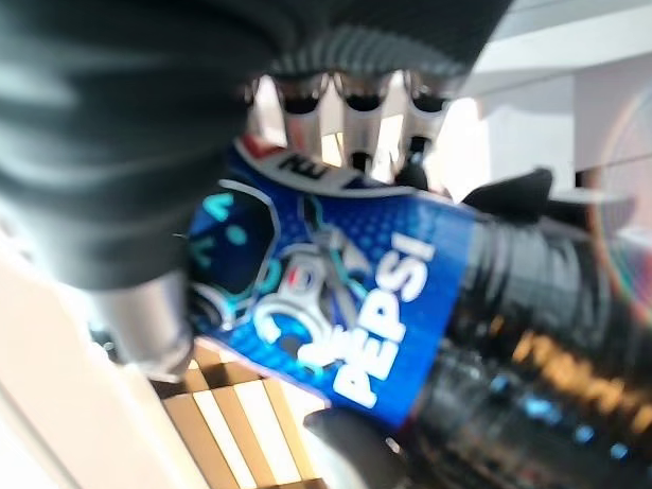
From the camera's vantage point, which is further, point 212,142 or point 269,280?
point 269,280

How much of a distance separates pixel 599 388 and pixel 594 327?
0.014 m

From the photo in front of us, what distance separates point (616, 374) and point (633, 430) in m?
0.012

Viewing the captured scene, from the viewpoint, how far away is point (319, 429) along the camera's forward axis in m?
0.088

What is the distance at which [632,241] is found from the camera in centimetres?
8.3

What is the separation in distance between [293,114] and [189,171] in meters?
0.079

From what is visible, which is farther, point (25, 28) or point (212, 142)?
point (212, 142)

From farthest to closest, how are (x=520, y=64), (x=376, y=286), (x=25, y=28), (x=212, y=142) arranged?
(x=520, y=64) > (x=376, y=286) > (x=212, y=142) > (x=25, y=28)

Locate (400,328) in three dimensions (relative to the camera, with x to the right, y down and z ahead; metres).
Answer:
(0.019, 0.022, 0.085)

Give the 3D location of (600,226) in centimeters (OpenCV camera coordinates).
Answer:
(9.4, -0.6, 11.9)

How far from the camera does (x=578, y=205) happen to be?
115mm

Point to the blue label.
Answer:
(330, 299)

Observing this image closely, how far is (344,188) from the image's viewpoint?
100 mm

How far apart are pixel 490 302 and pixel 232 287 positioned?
68 mm

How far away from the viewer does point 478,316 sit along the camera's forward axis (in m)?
0.082

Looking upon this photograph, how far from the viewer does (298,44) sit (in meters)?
0.062

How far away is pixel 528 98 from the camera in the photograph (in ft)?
0.625

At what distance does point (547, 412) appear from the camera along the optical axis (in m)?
0.076
